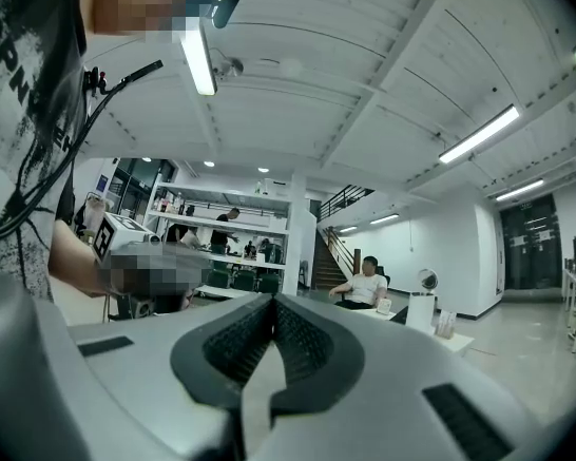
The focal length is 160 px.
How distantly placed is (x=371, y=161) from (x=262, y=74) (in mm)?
2247

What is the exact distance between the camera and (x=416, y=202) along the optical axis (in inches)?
149.57

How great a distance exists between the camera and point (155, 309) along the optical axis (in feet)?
0.61

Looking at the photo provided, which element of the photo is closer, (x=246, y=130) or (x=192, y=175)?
(x=246, y=130)

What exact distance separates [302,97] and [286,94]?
0.616 feet

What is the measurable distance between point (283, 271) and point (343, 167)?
2.17 metres

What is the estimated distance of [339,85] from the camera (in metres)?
1.27

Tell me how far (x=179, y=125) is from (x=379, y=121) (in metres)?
2.94

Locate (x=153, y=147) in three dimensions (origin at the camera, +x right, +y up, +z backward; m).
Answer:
(-2.600, 1.577, -2.228)

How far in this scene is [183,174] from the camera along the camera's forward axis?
6698mm

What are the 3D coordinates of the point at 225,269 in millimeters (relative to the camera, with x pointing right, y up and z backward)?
(-781, -500, -1896)

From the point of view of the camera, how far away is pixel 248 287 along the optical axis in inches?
77.98

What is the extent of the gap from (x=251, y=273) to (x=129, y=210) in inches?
231.93

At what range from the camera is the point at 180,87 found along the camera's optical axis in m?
1.23

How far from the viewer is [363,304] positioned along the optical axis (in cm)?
188.9

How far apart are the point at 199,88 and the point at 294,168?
1.88 m

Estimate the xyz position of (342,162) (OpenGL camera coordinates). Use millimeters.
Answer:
(1011, 1222, -2701)

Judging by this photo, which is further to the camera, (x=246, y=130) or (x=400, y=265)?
(x=400, y=265)

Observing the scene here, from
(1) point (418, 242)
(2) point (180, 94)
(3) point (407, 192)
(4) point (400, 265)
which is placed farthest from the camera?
(4) point (400, 265)

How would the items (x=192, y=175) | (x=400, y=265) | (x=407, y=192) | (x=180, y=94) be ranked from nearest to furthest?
1. (x=180, y=94)
2. (x=407, y=192)
3. (x=400, y=265)
4. (x=192, y=175)

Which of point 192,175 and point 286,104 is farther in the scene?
point 192,175

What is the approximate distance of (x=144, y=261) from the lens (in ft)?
0.49

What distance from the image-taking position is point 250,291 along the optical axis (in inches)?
77.73
